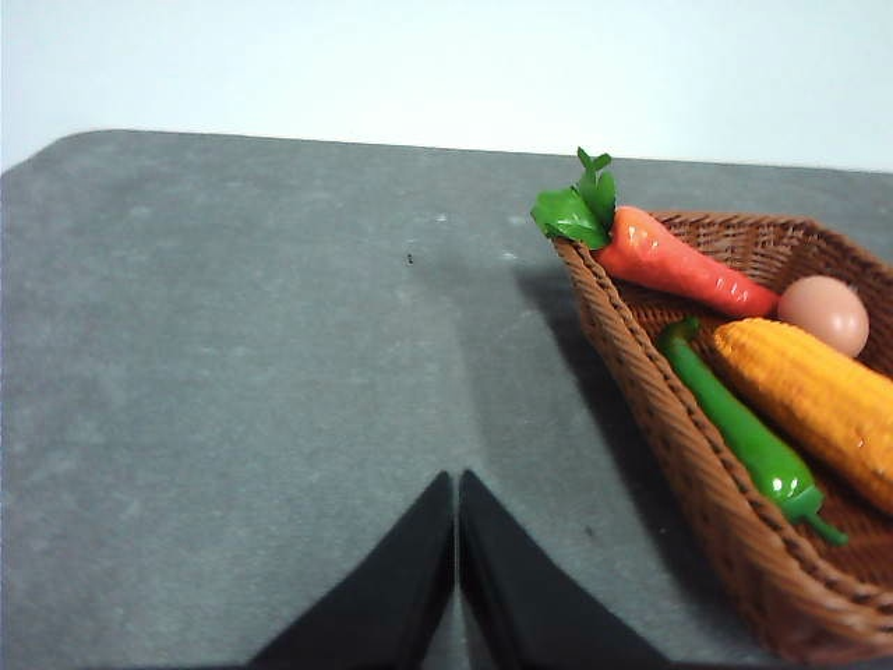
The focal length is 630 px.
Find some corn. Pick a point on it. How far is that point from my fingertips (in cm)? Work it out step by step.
Where the fingertips would meet: at (462, 488), depth: about 12.3 cm
Corn: at (818, 390), depth: about 28.5 cm
Forward = object depth - fingertip depth = 28.5 - 12.3 = 16.2 cm
Right of the fingertips: about 16.1 cm
Down from the fingertips: about -0.5 cm
Straight-line distance = sqrt(forward^2 + right^2 + down^2) = sqrt(16.2^2 + 16.1^2 + (-0.5)^2) = 22.8 cm
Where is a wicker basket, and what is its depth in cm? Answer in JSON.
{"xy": [698, 447], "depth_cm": 22.6}
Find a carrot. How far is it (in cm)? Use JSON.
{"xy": [684, 263], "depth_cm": 37.7}
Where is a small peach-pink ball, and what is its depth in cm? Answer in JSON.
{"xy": [826, 310], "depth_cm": 35.5}
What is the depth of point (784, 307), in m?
0.377
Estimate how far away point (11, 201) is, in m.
0.509
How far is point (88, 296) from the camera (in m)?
0.398
